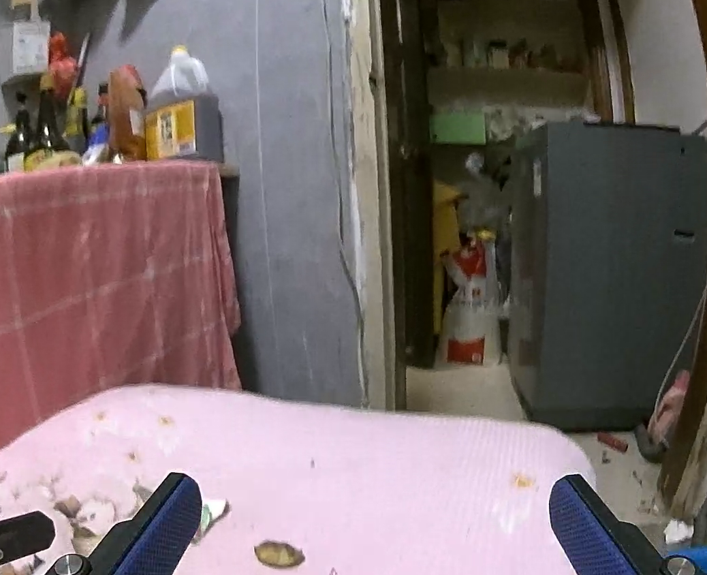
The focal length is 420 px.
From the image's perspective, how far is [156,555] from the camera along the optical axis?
71mm

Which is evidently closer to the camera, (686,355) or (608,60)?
(686,355)

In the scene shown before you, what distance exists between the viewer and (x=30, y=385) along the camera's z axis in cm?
32.3

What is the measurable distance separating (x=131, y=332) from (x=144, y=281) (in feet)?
0.224

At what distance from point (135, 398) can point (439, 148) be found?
1.541 m

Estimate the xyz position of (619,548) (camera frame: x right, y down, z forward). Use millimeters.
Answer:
(55, 51, 60)

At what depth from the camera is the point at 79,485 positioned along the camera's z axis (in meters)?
0.223

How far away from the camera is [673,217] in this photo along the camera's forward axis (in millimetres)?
834

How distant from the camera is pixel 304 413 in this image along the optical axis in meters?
0.323

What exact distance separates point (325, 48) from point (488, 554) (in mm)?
725

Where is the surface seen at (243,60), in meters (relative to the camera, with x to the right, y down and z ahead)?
(-0.199, -0.419, 0.666)

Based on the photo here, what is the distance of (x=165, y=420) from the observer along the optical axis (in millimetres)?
310

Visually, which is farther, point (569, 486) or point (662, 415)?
point (662, 415)

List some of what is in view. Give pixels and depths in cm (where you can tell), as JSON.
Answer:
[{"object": "oval scrap", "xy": [278, 556], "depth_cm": 17.3}, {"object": "wrapper", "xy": [211, 514]}]

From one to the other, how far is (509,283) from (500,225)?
0.733ft

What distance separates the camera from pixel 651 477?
78.5 cm

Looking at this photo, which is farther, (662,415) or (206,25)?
(662,415)

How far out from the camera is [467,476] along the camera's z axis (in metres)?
0.223
